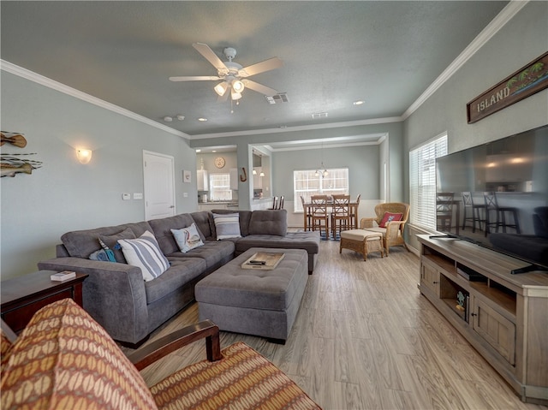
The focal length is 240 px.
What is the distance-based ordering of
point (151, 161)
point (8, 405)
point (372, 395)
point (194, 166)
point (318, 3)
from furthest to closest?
point (194, 166)
point (151, 161)
point (318, 3)
point (372, 395)
point (8, 405)

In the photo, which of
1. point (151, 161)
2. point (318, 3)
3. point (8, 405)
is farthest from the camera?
point (151, 161)

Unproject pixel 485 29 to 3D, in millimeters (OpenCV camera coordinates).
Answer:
(2002, -1658, 2260)

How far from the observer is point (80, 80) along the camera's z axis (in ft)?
10.3

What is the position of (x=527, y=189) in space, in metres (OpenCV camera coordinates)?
(1.62, -0.10, 1.53)

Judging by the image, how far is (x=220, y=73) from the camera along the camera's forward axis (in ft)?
8.01

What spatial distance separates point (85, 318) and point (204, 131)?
5696 mm

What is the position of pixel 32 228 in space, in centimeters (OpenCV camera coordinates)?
(-296, 28, 294)

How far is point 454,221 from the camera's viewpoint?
2.36 metres

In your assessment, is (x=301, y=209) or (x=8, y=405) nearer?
(x=8, y=405)

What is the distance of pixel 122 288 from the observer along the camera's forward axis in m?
1.82

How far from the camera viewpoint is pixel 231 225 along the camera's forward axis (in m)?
3.95

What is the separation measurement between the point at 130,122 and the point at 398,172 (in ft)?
17.6

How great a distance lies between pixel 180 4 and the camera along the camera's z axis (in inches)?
76.7

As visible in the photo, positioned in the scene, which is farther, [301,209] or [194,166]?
[301,209]

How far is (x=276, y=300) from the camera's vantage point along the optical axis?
72.4 inches

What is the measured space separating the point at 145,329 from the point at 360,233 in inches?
138

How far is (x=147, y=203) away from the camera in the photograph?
15.7 feet

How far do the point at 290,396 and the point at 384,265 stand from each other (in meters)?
3.34

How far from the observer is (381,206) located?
4.94 m

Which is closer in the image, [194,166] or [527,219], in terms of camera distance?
[527,219]

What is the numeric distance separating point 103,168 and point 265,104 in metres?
2.86

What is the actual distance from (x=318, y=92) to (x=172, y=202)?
391 centimetres
